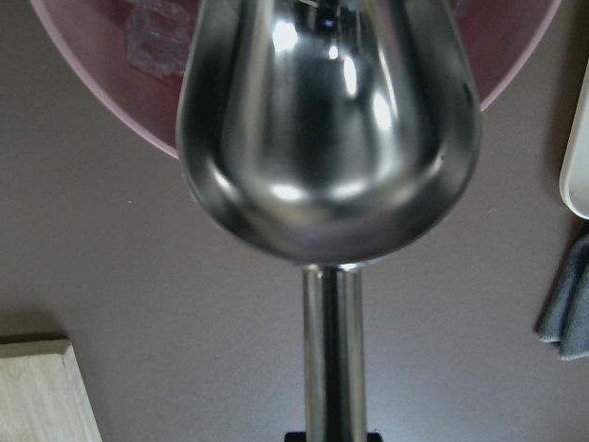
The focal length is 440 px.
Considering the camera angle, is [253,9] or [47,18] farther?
[47,18]

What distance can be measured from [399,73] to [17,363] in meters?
0.314

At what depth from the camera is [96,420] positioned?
1.128 feet

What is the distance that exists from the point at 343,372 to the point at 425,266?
0.236 metres

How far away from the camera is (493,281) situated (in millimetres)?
335

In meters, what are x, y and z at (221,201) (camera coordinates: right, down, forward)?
(-0.018, -0.005, 0.109)

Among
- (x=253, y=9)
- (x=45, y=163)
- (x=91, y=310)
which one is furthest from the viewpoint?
(x=91, y=310)

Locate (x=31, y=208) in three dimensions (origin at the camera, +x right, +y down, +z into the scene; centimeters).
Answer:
(-16.1, -0.8, 26.9)

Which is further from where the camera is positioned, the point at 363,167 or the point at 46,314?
the point at 46,314

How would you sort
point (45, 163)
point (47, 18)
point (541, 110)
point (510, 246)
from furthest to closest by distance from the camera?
point (510, 246) > point (541, 110) > point (45, 163) > point (47, 18)

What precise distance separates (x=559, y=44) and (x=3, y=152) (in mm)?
338

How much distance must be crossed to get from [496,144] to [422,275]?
10.5 cm

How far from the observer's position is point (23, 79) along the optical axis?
0.784ft

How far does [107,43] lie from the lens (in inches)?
6.93

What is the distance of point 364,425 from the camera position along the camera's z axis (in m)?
0.103

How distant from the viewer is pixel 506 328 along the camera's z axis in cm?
35.6

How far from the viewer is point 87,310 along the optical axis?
0.994 feet

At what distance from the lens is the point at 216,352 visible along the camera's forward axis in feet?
1.084

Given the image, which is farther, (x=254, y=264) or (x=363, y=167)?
(x=254, y=264)

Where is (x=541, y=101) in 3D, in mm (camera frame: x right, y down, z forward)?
(158, -77, 279)

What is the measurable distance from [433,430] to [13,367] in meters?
0.342

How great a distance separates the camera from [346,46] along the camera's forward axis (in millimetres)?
96

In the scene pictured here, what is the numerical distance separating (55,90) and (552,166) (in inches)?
12.50
